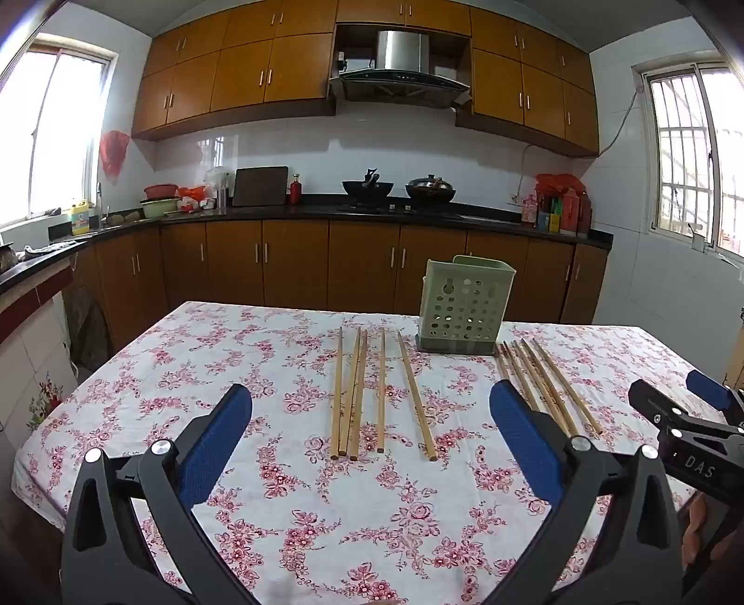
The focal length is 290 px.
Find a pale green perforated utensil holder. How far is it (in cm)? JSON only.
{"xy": [464, 301], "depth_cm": 40.2}
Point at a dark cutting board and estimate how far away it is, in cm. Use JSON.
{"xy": [260, 186], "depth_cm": 185.0}
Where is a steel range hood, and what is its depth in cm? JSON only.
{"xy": [401, 64], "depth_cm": 135.7}
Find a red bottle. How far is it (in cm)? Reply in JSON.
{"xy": [296, 189], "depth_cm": 185.6}
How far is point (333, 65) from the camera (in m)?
1.37
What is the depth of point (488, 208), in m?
1.98
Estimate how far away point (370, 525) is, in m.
0.17
